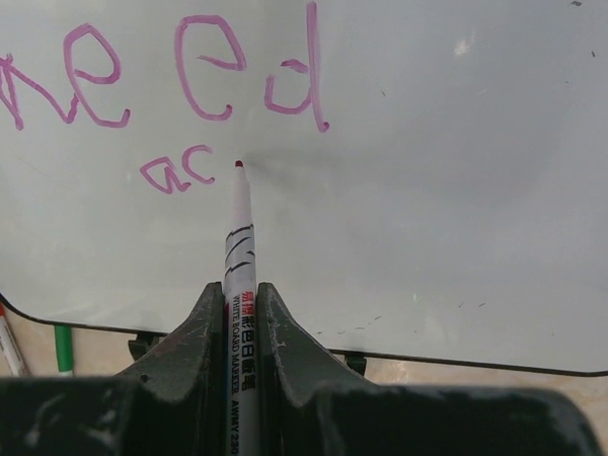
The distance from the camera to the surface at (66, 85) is 155 mm.
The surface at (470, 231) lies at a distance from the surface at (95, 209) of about 176 mm.
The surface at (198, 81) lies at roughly 150 mm from the camera.
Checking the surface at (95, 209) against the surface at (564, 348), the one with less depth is the surface at (95, 209).
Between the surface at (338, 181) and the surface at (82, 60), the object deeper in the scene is the surface at (338, 181).
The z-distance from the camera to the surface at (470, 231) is 198 mm.
